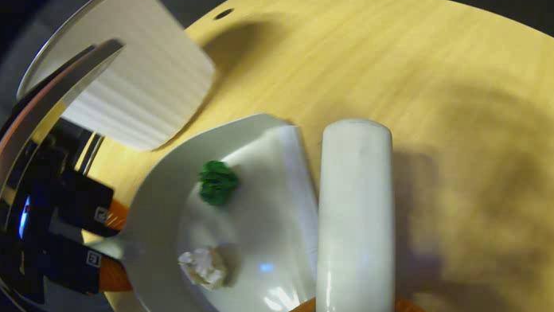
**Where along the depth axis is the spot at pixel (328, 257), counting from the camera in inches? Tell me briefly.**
The spot at pixel (328, 257) sits about 4.0 inches away.

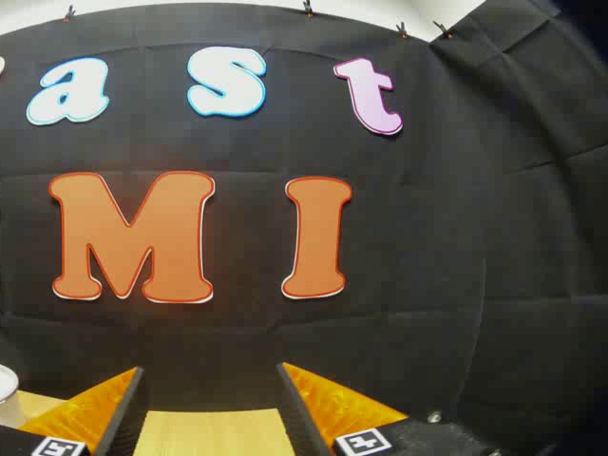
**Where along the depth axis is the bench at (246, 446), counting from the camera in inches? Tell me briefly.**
The bench at (246, 446) sits about 19.2 inches away.

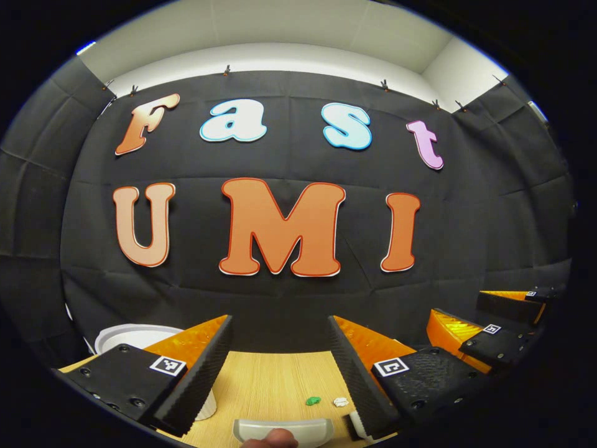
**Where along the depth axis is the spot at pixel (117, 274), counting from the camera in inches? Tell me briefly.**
The spot at pixel (117, 274) sits about 19.6 inches away.

